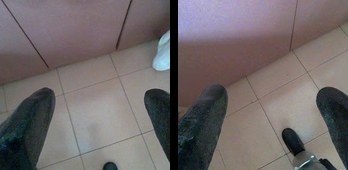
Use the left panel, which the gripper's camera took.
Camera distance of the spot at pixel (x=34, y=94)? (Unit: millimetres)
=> 86 millimetres.
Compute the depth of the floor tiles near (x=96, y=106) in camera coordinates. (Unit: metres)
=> 0.715 metres.
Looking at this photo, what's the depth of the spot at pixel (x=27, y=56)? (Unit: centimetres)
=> 55.3 centimetres.
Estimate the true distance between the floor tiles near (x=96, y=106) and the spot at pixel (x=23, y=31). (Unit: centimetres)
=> 46.4 centimetres.
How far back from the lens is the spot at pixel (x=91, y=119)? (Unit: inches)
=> 27.5 inches.
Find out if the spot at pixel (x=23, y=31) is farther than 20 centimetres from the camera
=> Yes.
